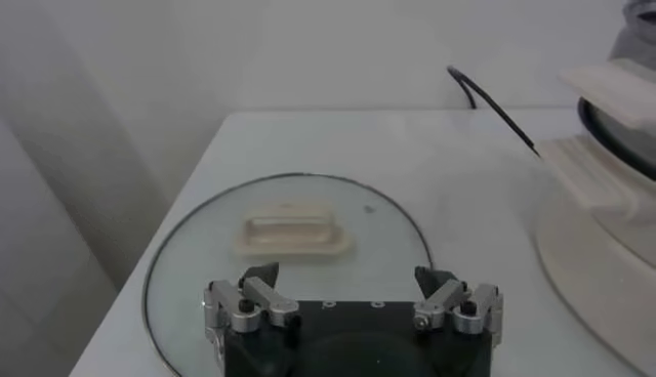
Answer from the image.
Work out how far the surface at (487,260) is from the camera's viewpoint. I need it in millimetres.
Maybe 332 millimetres.

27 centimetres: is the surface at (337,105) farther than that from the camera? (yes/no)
yes

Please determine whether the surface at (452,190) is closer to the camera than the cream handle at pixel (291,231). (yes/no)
no

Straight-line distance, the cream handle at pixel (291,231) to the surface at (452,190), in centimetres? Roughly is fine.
Close to 22 centimetres.

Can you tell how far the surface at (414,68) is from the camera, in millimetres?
Around 564 millimetres.

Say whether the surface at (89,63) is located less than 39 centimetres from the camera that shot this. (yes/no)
no

